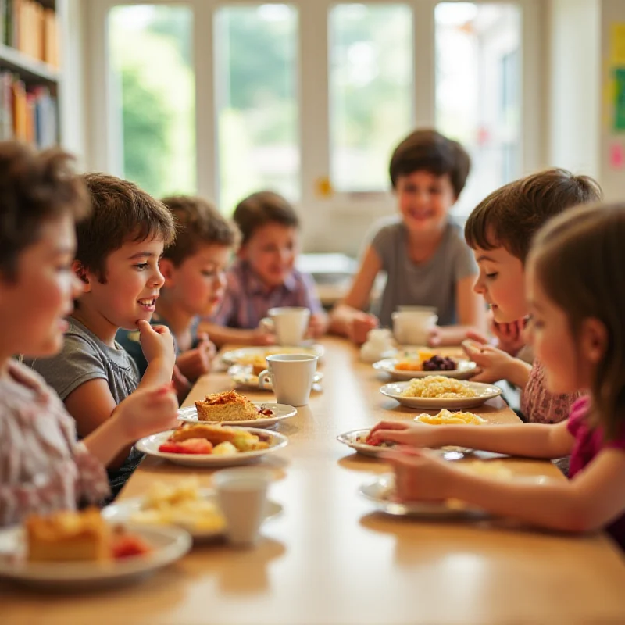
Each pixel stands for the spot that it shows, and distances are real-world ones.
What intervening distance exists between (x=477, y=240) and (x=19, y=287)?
1064mm

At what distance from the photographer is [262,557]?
0.92 meters

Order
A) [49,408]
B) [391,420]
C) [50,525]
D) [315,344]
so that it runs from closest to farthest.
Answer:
[50,525], [49,408], [391,420], [315,344]

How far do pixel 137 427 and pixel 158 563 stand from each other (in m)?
0.41

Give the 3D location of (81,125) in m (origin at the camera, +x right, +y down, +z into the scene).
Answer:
(-1.16, -0.94, 4.48)

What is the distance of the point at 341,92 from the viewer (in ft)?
15.0

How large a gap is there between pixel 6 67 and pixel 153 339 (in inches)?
96.9

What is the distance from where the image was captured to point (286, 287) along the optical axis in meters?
3.17

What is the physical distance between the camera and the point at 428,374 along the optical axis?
1.96 meters

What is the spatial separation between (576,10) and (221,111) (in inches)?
70.8

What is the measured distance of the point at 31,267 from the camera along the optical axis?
0.99m

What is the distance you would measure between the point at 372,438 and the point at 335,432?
19cm

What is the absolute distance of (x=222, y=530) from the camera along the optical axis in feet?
3.08

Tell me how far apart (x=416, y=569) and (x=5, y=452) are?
453 mm

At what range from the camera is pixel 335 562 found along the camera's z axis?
905 millimetres

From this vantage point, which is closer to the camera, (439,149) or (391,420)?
(391,420)

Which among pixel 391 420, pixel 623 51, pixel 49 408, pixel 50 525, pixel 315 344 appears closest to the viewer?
pixel 50 525

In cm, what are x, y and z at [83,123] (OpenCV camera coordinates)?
(-116, -96, 451)

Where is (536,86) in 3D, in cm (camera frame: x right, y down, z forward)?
(115, -116, 457)

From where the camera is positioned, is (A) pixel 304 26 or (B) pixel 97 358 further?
(A) pixel 304 26

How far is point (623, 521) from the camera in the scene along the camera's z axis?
109 centimetres

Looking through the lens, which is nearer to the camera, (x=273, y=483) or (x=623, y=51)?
(x=273, y=483)

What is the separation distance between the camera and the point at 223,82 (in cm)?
457
